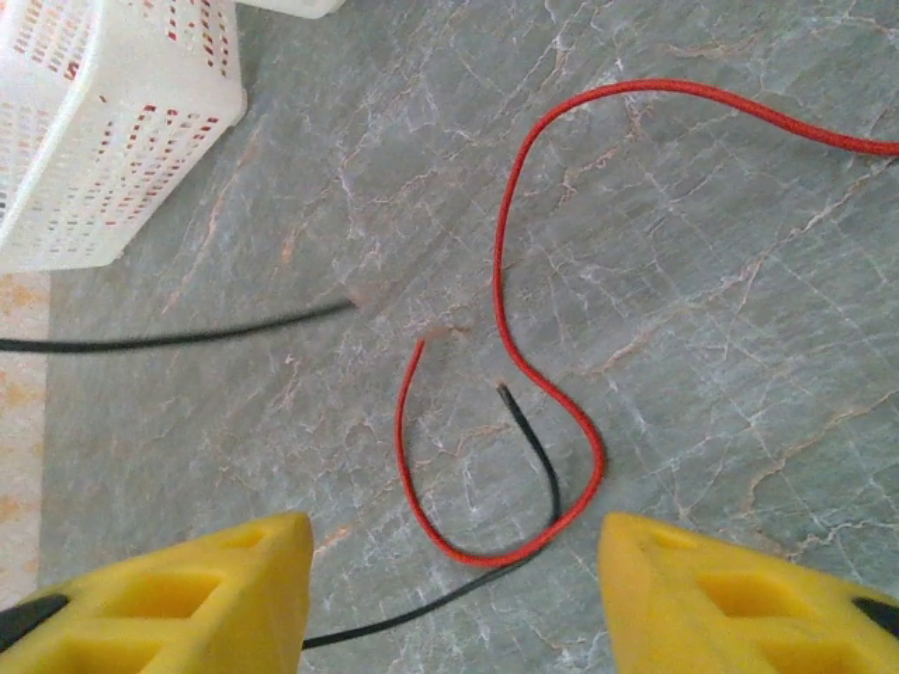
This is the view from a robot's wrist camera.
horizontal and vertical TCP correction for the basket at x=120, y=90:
left 196 millimetres, then up 61 millimetres
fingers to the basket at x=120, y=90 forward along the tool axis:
278 millimetres
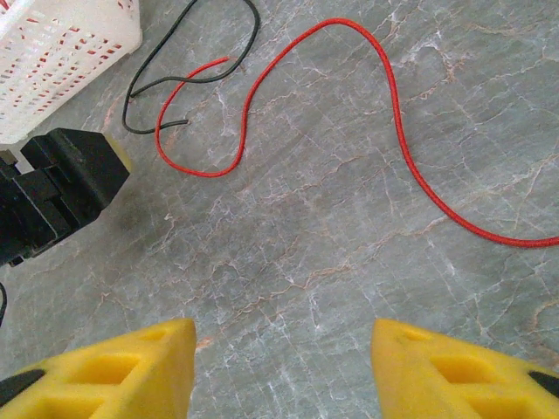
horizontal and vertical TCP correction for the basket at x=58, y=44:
left 201 millimetres, then up 71 millimetres
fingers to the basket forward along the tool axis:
268 millimetres
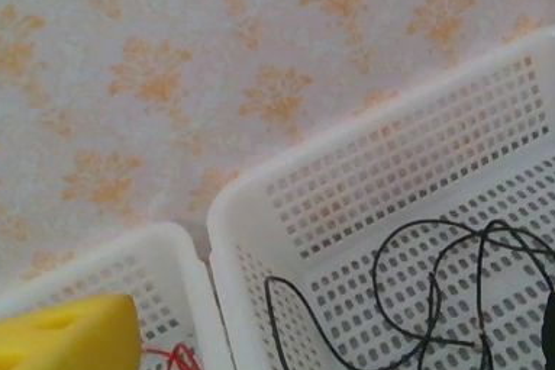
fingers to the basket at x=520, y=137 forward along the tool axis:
379 millimetres
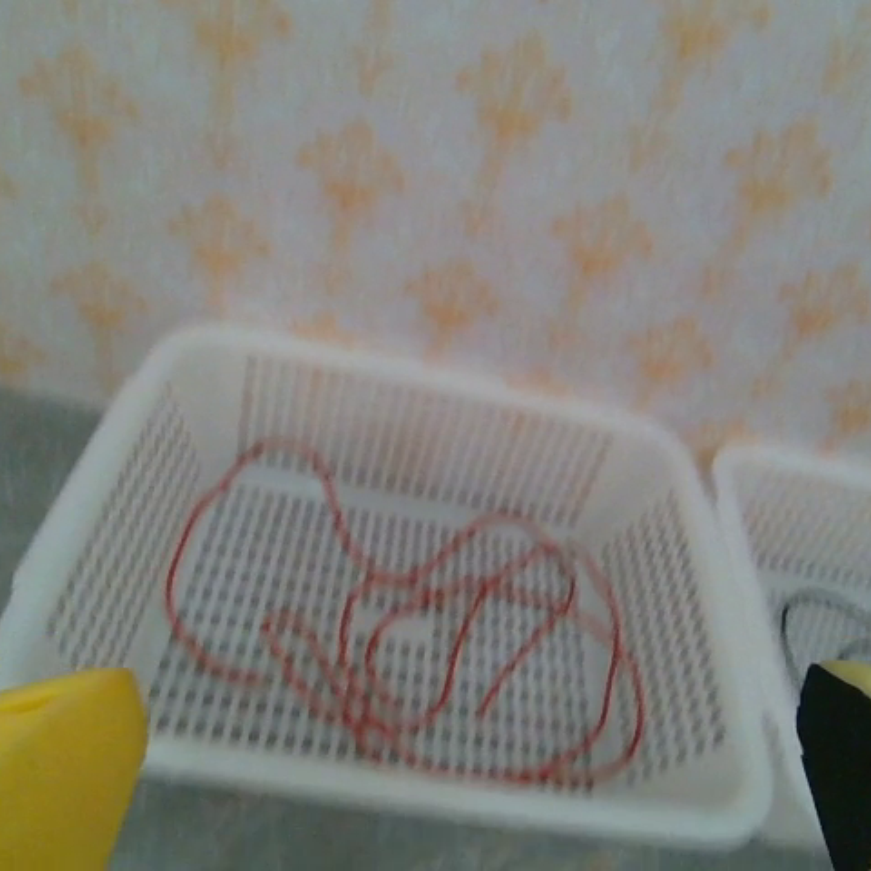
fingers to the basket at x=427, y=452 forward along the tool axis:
373 millimetres
